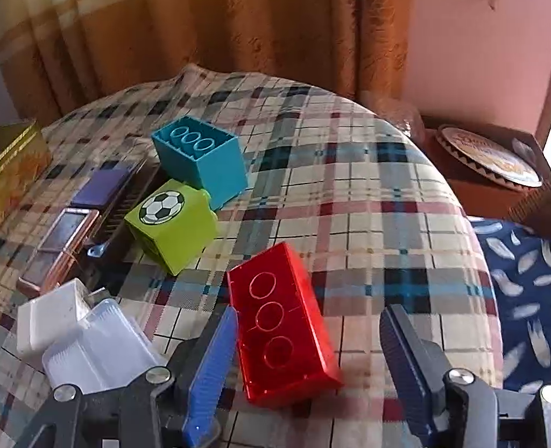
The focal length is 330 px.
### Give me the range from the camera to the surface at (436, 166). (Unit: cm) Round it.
57

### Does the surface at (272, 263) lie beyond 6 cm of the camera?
yes

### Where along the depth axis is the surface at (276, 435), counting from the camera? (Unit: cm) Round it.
11

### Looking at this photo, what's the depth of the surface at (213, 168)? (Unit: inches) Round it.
7

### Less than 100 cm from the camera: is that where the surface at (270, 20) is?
yes

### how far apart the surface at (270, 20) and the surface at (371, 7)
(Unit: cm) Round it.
20

